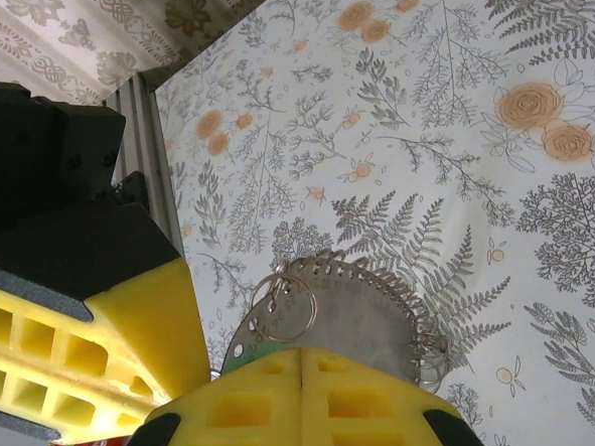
Input: From the camera, how far is the desk at (454, 127)?
A: 30.6 centimetres
B: 43.4 centimetres
Output: A
Input: Judging from the image, how far is the point at (289, 86) from the point at (139, 390)?
A: 37.5 centimetres
B: 13.4 centimetres
C: 8.0 centimetres
D: 22.4 centimetres
Output: A
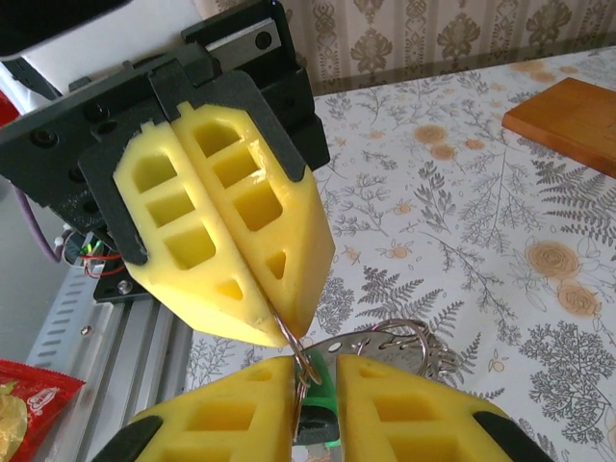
Input: From the camera, how far is the wooden board at (567, 112)?
A: 43.0 centimetres
B: 61.5 centimetres
C: 21.0 centimetres
D: 30.0 centimetres
Output: A
Input: Judging from the image, how far is the green-headed key at (315, 423) from the red packet at (19, 405)?
A: 29.5 centimetres
B: 134.3 centimetres
C: 62.9 centimetres
Output: A
